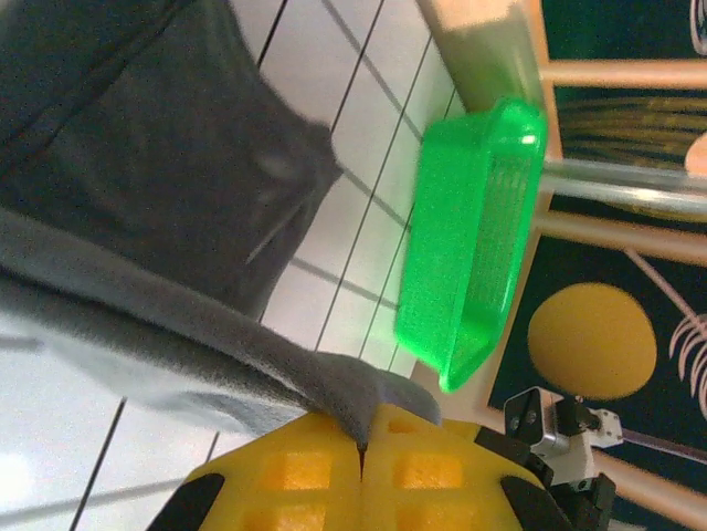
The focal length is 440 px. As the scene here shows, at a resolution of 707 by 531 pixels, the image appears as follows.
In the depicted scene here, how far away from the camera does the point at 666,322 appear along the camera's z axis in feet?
2.102

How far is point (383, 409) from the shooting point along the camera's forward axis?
8.7 centimetres

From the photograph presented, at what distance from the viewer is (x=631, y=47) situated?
1.464 ft

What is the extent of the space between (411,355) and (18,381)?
0.535m

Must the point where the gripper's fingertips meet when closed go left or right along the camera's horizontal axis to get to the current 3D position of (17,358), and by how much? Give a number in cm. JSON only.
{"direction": "left", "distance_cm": 17.7}

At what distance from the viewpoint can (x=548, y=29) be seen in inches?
18.13

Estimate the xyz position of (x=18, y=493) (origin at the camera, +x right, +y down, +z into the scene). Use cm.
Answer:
(-18.9, 12.8, 24.6)

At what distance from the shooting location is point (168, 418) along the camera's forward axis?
1.052 feet

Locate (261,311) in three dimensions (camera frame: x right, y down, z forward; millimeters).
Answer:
(-77, 37, 373)

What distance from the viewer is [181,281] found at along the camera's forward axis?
299 millimetres

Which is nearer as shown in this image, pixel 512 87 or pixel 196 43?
pixel 196 43

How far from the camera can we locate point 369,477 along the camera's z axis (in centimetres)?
6.4

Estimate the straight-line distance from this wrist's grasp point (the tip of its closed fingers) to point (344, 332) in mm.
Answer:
407

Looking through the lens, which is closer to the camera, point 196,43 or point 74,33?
point 74,33

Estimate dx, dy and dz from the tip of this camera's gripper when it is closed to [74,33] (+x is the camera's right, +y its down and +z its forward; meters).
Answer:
(-0.136, -0.148, 0.117)

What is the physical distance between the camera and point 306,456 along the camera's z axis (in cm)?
7.1

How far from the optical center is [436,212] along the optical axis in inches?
20.50

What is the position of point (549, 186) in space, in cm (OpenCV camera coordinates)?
(34.1, -14.1, 74.9)

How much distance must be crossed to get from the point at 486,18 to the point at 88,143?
1.410 ft

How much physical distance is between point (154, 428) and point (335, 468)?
0.294m

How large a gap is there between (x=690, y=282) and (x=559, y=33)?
1.400 feet

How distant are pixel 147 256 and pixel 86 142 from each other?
75 millimetres

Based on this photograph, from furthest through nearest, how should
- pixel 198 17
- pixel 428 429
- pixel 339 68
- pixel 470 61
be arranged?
pixel 470 61, pixel 339 68, pixel 198 17, pixel 428 429

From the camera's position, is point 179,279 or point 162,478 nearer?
point 179,279

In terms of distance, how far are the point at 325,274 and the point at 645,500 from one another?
560mm

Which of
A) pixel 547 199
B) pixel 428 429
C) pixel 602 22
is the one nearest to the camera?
pixel 428 429

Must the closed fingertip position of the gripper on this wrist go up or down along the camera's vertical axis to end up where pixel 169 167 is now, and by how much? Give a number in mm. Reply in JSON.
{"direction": "up", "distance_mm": 97}
